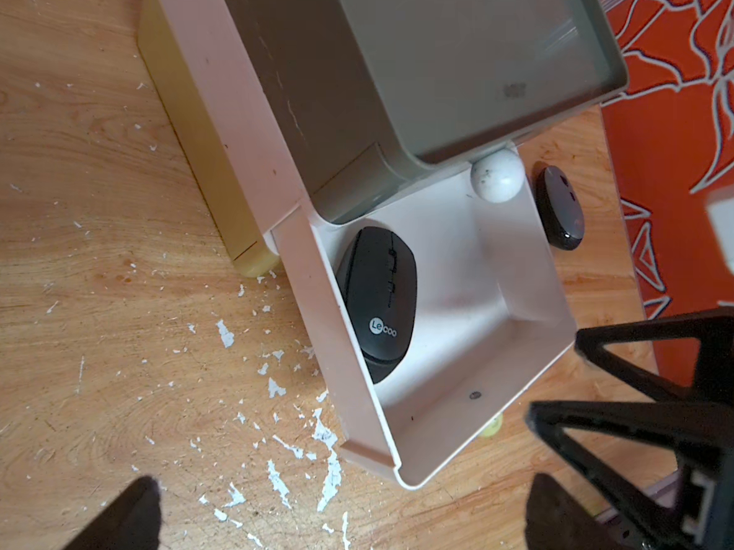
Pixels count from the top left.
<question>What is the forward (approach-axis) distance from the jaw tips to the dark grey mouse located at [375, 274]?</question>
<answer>17.6 cm.</answer>
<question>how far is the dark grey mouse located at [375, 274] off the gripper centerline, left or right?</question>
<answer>2.2 cm to the right.</answer>
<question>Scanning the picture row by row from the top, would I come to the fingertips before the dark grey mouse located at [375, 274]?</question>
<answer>No.</answer>
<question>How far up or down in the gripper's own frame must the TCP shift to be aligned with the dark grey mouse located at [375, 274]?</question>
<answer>4.1 cm down.</answer>
